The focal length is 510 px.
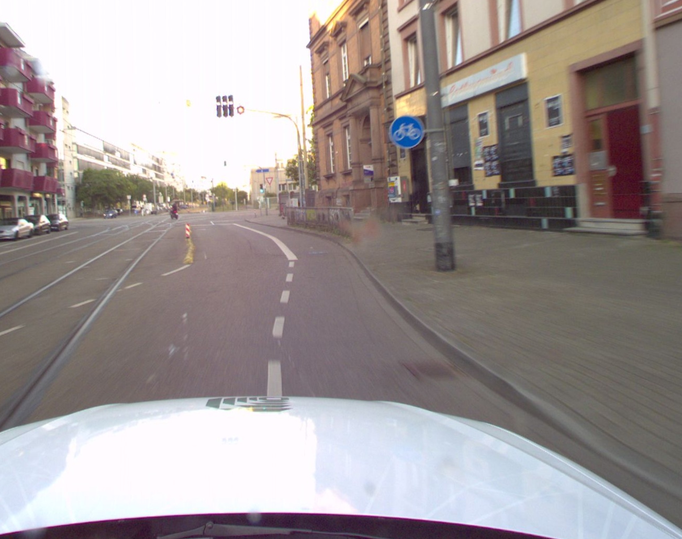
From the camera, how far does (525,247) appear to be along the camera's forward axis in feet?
39.0

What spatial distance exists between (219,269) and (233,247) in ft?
19.5

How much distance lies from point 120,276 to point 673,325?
9.63m

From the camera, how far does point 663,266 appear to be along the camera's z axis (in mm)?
8841

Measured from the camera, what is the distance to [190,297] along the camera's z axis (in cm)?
831

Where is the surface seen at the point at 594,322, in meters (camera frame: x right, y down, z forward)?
(2.57, 0.50, 6.09)

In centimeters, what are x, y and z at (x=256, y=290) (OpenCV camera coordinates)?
(-157, 37, 912)

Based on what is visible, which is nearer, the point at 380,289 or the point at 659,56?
the point at 380,289

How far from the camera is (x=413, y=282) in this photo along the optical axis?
885 centimetres

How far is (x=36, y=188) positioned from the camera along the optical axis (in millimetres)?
38120

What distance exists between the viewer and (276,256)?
14350mm

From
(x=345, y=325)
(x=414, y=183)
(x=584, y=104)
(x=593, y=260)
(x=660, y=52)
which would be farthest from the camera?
(x=414, y=183)

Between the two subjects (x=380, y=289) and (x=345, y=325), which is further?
(x=380, y=289)

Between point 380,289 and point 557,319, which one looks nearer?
point 557,319

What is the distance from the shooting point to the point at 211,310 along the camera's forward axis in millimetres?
7357

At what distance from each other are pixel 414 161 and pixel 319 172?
12.4 metres

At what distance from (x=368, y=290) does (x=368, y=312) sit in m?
1.64

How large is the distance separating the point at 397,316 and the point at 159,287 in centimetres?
458

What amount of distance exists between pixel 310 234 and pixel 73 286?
1369 cm

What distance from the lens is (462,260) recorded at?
431 inches

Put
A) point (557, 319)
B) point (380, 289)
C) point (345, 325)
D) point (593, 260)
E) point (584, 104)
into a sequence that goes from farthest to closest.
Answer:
1. point (584, 104)
2. point (593, 260)
3. point (380, 289)
4. point (345, 325)
5. point (557, 319)

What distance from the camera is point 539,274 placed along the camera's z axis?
8.91m

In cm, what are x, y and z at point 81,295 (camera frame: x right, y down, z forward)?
(-464, 51, 847)
